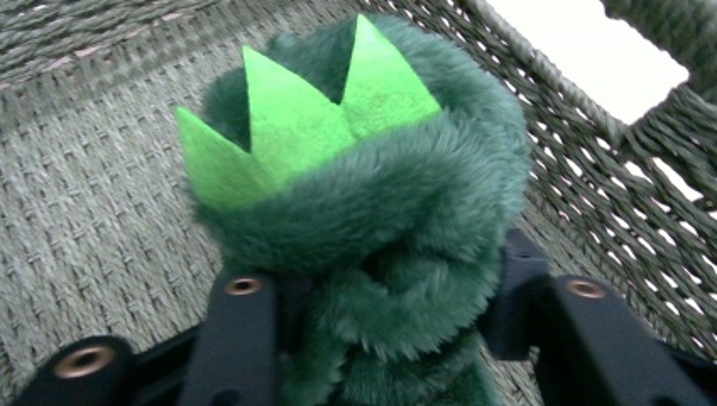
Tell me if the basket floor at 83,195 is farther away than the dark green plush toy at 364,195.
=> yes
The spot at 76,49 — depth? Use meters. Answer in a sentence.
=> It's roughly 0.223 m from the lens.
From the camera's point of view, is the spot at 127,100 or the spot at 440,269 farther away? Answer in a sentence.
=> It's the spot at 127,100.
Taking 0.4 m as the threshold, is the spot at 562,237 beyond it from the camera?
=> no
